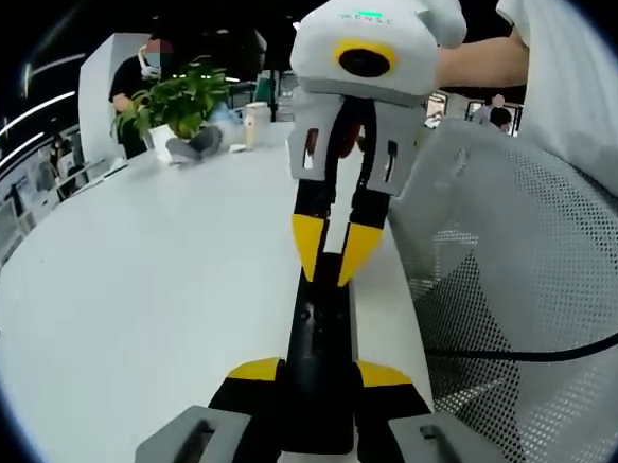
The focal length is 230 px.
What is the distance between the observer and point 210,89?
0.514 metres

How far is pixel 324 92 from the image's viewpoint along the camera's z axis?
11.9 cm

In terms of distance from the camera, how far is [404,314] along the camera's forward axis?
0.498 feet

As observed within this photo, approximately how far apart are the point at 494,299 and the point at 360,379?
0.493ft

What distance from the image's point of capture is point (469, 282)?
6.77 inches

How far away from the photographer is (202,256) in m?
0.209

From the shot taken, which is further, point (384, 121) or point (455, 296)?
point (455, 296)

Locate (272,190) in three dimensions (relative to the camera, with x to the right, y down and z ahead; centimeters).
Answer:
(-5.8, -6.6, 35.2)

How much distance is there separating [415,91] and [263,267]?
178 millimetres

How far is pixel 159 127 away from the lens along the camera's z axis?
0.511 meters

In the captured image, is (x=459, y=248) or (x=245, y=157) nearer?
(x=459, y=248)

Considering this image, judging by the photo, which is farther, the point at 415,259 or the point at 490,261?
the point at 415,259

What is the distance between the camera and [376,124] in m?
0.122

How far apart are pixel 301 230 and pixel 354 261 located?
0.130 feet

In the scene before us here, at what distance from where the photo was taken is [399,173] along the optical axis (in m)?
0.127

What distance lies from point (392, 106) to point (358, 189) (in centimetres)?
5.8

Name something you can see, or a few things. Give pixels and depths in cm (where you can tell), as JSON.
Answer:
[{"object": "white table", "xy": [129, 295]}, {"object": "black remote", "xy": [321, 341], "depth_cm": 12.2}, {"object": "white pot", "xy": [163, 136], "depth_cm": 53.8}, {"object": "pale cup", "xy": [258, 122], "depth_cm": 57.7}, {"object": "black cable", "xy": [544, 355]}, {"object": "leafy green plant", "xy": [180, 96], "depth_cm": 45.4}]

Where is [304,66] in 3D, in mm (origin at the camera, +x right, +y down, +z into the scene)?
(-4, -87, 94)
